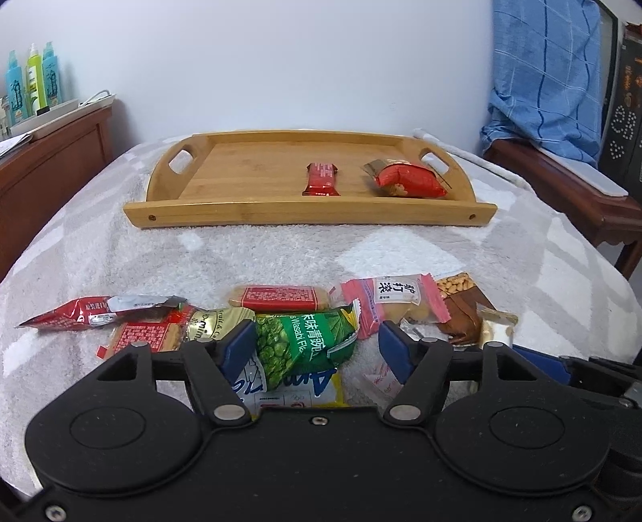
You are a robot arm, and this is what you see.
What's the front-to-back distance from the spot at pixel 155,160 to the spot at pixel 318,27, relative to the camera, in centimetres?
approximately 10.8 cm
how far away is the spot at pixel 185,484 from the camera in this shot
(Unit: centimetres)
approximately 3.7 cm
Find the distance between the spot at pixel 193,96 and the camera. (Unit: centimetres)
approximately 58.6 cm
